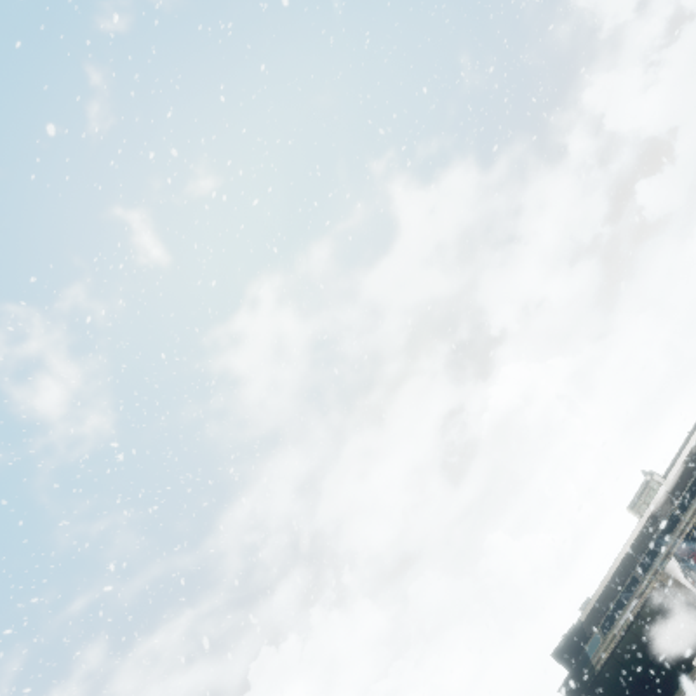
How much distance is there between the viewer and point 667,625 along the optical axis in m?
23.8

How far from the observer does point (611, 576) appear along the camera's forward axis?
1100 inches

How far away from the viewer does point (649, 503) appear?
27.7 meters

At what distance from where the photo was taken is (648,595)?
24.3m

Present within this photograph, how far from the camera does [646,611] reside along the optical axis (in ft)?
79.8

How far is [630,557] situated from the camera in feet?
88.5

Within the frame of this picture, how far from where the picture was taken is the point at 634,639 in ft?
81.1

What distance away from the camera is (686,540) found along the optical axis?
29784mm

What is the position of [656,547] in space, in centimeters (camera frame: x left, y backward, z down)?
(-1712, -3009, 1079)

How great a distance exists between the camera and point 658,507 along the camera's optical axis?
26198 mm
